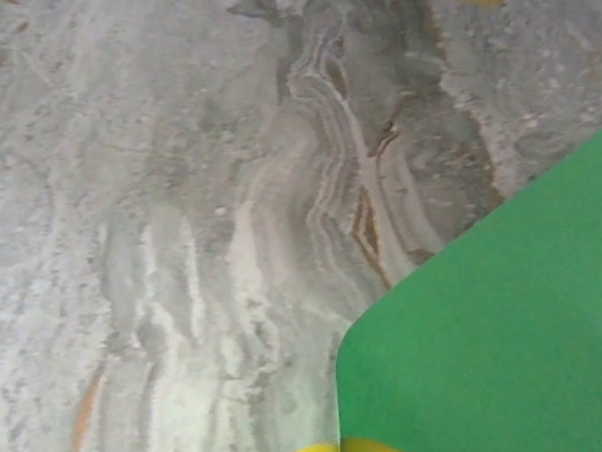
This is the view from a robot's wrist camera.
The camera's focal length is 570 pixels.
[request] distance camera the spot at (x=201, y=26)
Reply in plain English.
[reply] Estimated at 18.2 cm.
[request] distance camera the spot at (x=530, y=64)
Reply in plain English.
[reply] Estimated at 18.1 cm.
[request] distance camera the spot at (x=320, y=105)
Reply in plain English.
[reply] Estimated at 17.0 cm.
